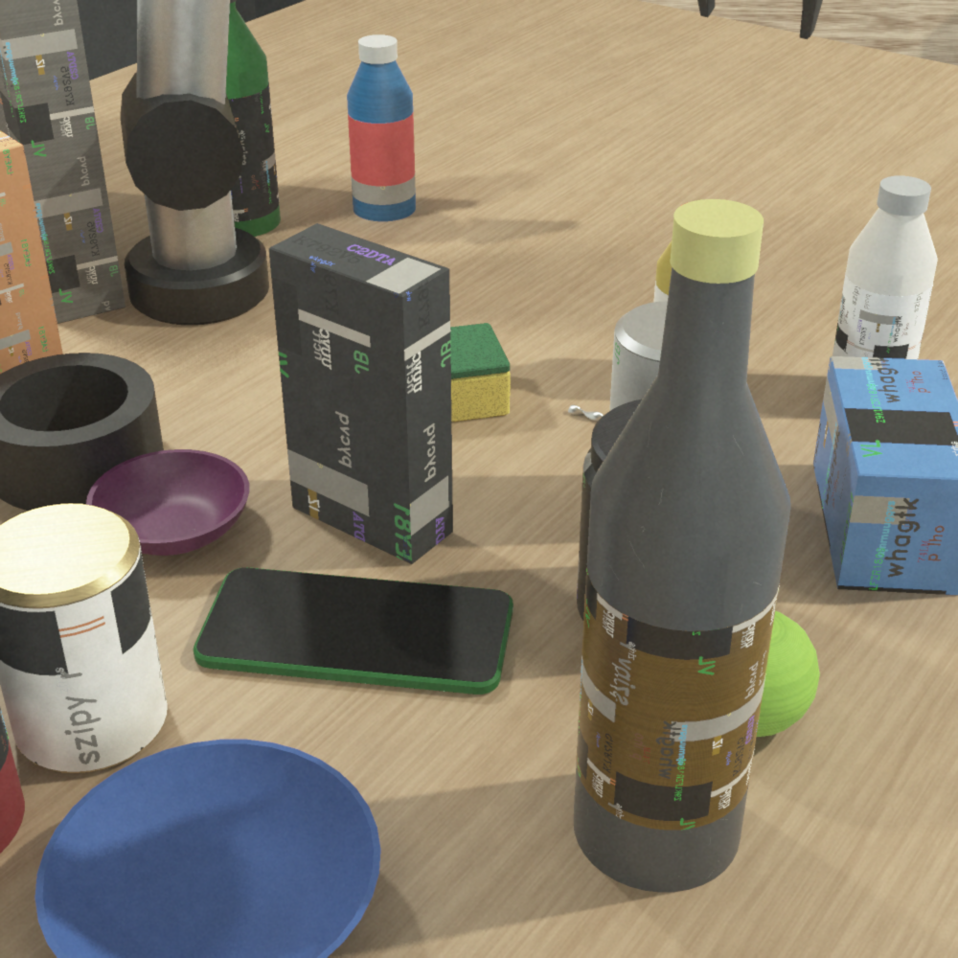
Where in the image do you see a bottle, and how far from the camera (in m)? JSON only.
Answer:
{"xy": [682, 582], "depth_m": 0.531}

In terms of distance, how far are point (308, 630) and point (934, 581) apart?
34.0 cm

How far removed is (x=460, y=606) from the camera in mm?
775

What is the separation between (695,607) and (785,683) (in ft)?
0.511

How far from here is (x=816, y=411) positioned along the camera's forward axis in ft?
3.117

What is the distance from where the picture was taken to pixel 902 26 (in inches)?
140.57

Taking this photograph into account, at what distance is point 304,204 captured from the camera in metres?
1.216

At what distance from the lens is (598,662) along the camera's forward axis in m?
0.579

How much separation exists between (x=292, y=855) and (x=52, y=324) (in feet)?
1.486

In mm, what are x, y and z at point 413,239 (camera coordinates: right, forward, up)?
(-53, 1161, 192)

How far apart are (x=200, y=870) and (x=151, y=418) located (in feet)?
1.069

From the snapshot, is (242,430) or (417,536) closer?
(417,536)

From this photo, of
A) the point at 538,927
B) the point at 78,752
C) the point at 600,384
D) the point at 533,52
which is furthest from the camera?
the point at 533,52

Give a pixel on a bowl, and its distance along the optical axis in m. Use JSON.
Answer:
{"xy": [211, 857], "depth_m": 0.641}

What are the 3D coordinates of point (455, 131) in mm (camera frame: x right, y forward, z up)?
(-22, 1349, 324)

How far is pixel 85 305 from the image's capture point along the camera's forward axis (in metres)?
1.050

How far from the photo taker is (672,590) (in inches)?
21.04

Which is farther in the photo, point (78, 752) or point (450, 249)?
point (450, 249)

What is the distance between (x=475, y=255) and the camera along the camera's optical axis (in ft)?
3.733
